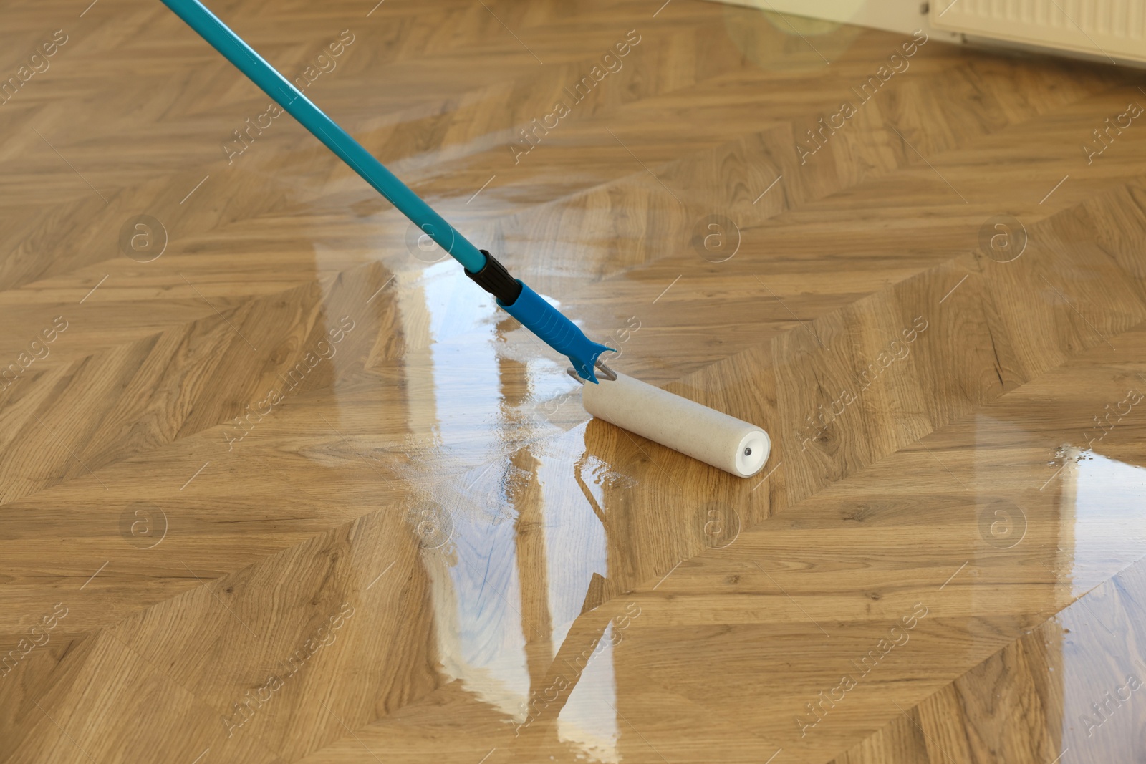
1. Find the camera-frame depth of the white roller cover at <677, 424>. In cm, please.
180.2 centimeters
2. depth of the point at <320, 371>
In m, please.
2.080 meters
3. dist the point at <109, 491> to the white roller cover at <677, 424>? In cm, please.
67.8 centimeters
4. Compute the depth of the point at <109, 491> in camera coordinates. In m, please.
1.923 meters
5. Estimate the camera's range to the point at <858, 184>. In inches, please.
93.1 inches
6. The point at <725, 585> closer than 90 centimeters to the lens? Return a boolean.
false
